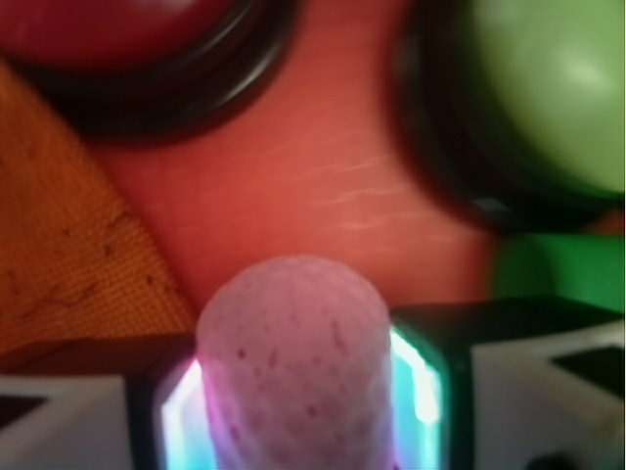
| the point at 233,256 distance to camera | 3 in |
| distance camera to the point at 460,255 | 4 in |
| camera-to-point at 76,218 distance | 3 in |
